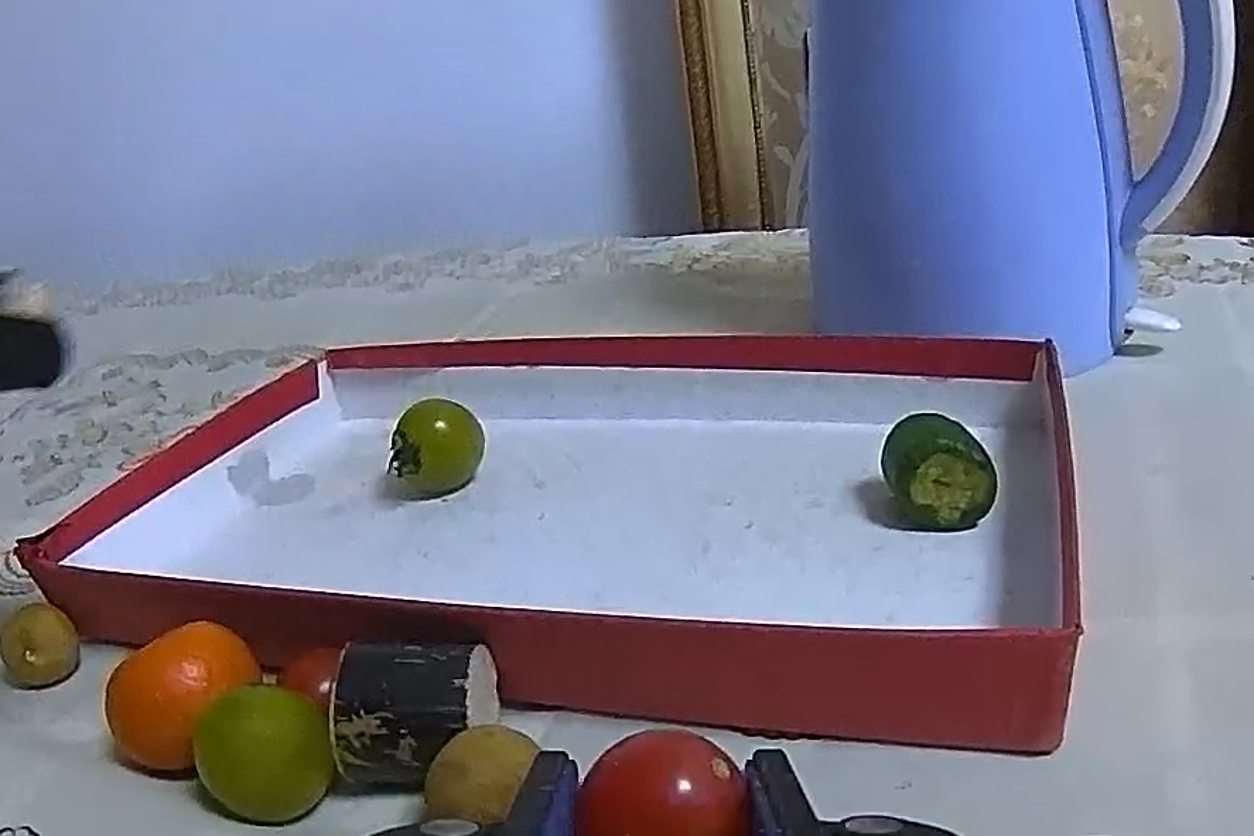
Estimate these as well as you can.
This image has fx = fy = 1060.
Input: If you cut out the red tomato at (665, 798) and the green tomato at (437, 442) and pasted them in a row keeping their left-to-right order, which would be leftmost, the green tomato at (437, 442) or the red tomato at (665, 798)? Return JSON.
Output: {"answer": "the green tomato"}
Input: If the camera were focused on the tall blue kettle at (979, 198), would switching to the red tomato at (665, 798) mean focusing farther away? Return JSON.
Output: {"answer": "no"}
Input: If a curtain were drawn across the photo starting from the right edge, would the green tomato at (437, 442) be hidden before the centre is? Return JSON.
Output: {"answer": "no"}
Input: If a sheet were pulled sideways across the picture so it covered the red tomato at (665, 798) before the tall blue kettle at (979, 198), which side would it come from, left or right? Return JSON.
Output: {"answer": "left"}
Input: I want a half-size crop that excludes the tall blue kettle at (979, 198). Which half do I discard, right or left? Return JSON.
Output: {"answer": "right"}
Input: Is the claim 'the tall blue kettle at (979, 198) is nearer the camera than the red tomato at (665, 798)' true? Return JSON.
Output: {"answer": "no"}
